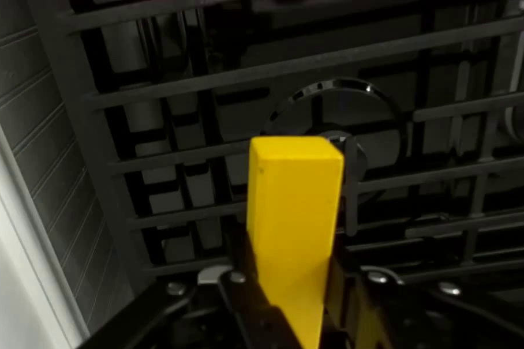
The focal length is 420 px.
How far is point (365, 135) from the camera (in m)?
0.36
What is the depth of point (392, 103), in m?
0.35
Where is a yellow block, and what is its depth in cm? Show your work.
Position in the image: (295, 175)
Opposite edges: (251, 241), (332, 245)
Apparent size = √((332 - 251)² + (245 - 241)²) = 81 px
Real size ≈ 2.8 cm
Distance = focal length · real size / apparent size = 420 · 2.8 / 81 = 14.5 cm
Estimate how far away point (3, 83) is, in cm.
37.7
